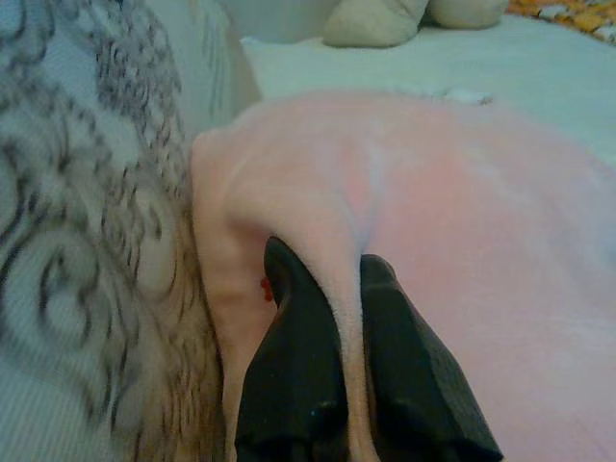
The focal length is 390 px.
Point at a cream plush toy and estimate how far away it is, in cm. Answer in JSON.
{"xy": [360, 23], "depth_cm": 95.8}
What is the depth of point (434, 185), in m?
0.138
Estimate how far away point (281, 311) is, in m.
0.071
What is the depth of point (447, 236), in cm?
12.5
